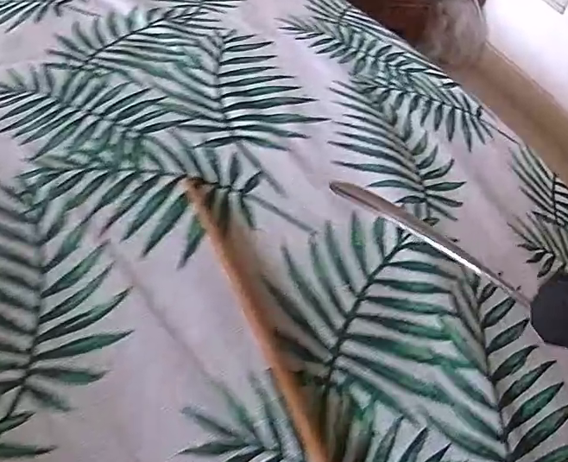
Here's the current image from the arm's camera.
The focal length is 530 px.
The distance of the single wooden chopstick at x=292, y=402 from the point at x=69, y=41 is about 25 cm.
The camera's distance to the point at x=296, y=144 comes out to 27 cm.
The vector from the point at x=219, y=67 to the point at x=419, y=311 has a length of 18 cm.
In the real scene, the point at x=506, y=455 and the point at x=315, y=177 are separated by 15 cm, point to point.
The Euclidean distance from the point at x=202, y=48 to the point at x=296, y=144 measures 9 cm.
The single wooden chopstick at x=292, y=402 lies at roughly 18 cm from the camera.
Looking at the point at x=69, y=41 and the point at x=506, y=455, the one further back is the point at x=69, y=41.
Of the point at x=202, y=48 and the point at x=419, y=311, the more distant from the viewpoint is the point at x=202, y=48.
